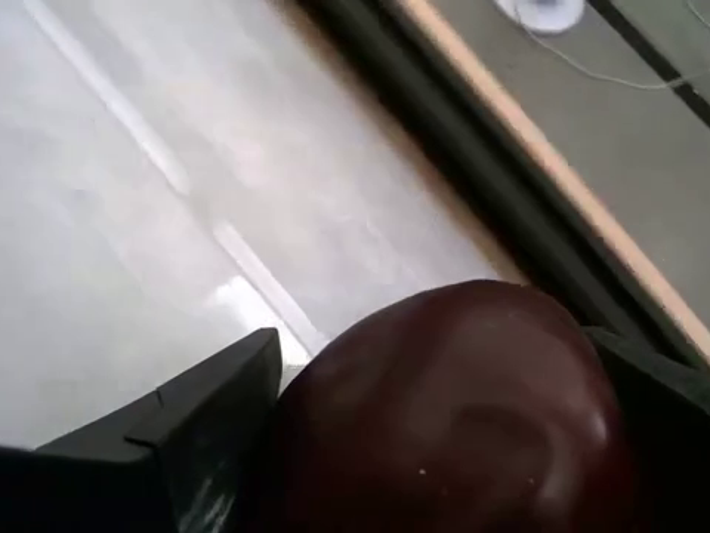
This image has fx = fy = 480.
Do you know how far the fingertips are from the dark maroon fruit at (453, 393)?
3.5 cm from the fingertips.
